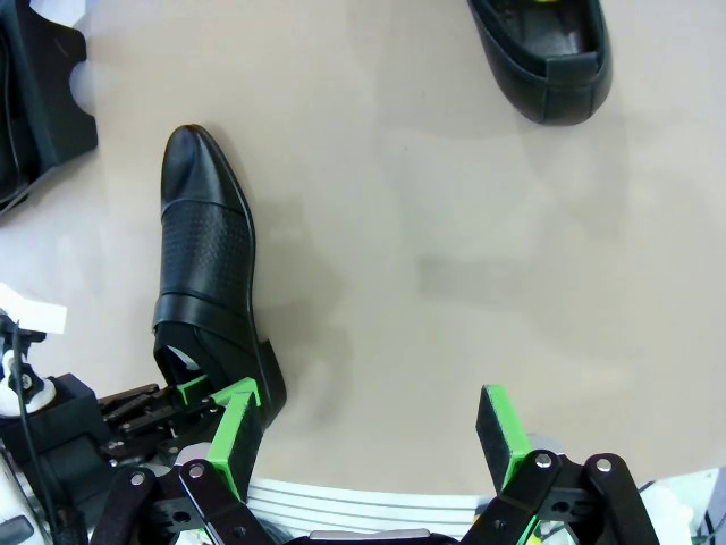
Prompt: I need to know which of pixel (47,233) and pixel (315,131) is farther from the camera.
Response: pixel (47,233)

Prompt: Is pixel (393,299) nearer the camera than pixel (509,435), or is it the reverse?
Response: pixel (509,435)

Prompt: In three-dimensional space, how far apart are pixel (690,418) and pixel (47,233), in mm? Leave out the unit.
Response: 774

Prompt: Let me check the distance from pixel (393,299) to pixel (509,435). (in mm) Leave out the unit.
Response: 207

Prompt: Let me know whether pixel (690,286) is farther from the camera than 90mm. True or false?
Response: true

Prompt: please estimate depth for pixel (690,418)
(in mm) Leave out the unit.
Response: 246

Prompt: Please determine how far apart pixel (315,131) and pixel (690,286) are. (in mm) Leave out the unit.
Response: 301

